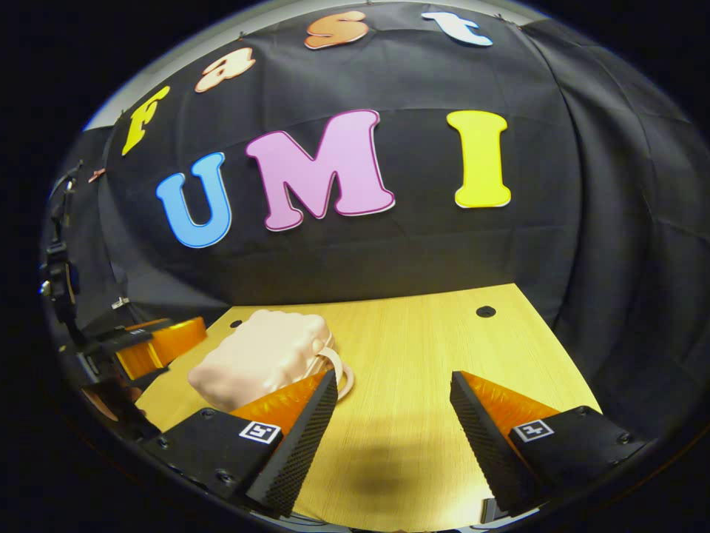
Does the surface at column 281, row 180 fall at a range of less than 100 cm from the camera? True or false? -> true
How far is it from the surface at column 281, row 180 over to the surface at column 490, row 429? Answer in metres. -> 0.648 m
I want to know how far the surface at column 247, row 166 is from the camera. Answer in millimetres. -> 554 mm
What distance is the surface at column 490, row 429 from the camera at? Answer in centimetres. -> 6.3 cm
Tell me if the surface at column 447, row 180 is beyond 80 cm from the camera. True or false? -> false
